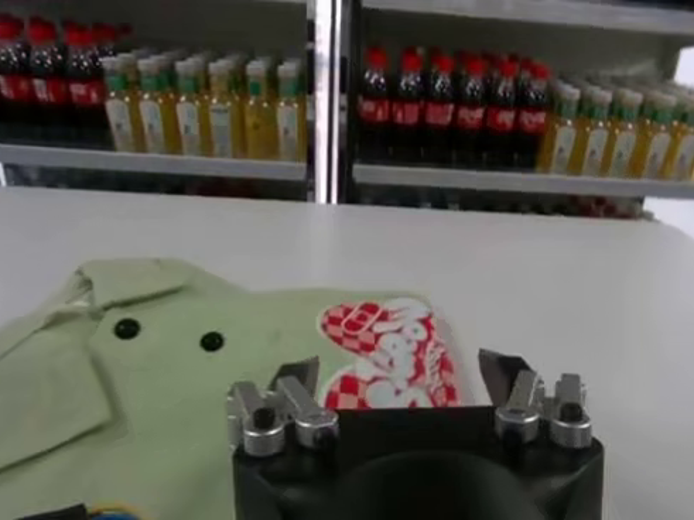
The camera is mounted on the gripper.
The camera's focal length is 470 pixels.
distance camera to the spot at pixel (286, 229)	526 millimetres
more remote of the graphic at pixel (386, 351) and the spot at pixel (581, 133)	the spot at pixel (581, 133)
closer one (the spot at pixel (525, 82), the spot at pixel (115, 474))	the spot at pixel (115, 474)
